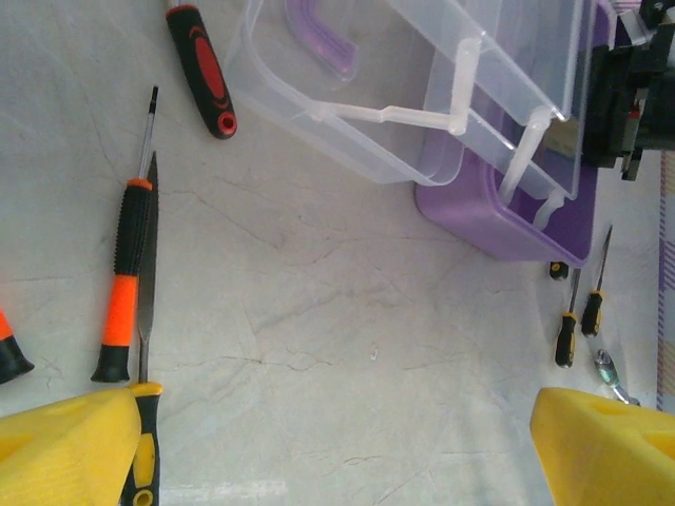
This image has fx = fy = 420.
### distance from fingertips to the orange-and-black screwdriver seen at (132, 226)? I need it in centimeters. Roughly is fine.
That's about 15 cm.

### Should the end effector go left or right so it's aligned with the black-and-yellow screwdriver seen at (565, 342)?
Right, judging by the image.

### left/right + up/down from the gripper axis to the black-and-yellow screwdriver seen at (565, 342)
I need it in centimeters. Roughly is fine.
Move 25 cm right and 20 cm down.

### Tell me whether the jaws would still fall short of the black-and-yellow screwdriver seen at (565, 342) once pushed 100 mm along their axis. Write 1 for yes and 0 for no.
1

